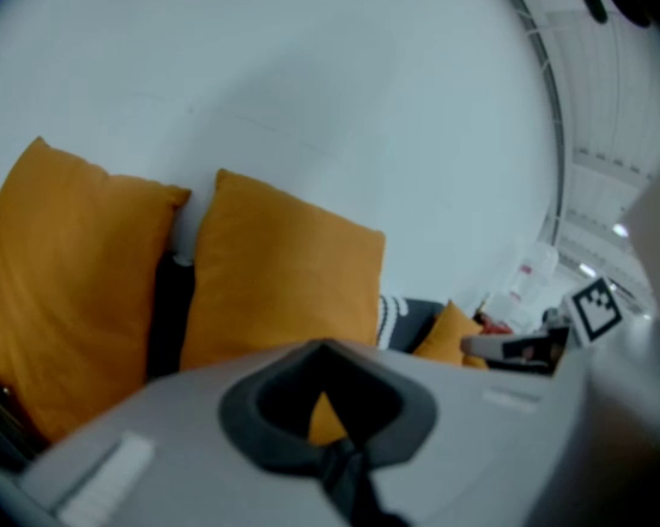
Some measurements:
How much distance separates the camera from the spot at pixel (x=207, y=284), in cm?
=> 20.7 centimetres
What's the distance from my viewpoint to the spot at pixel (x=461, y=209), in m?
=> 0.570 metres
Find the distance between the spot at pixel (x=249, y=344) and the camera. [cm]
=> 21.5 centimetres
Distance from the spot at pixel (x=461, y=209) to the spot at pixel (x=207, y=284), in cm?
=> 77.9 centimetres
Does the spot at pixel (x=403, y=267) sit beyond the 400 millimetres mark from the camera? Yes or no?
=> yes
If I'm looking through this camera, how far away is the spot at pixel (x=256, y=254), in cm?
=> 23.8 centimetres
